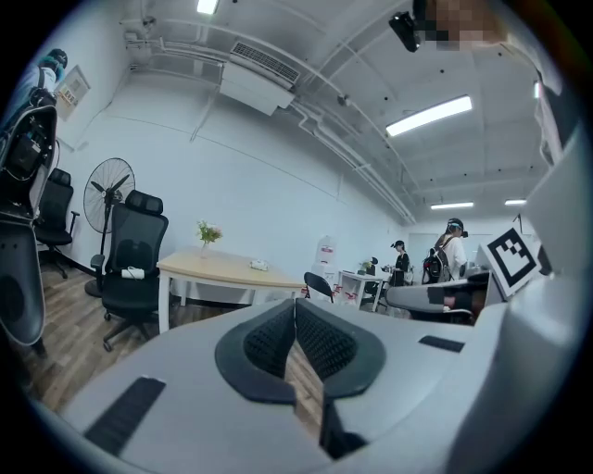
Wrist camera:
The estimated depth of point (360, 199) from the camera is three hundred three centimetres.
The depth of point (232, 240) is one hundred sixty-nine centimetres.
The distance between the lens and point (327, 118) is two hundred seventeen centimetres.
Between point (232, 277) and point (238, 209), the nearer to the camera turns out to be point (232, 277).
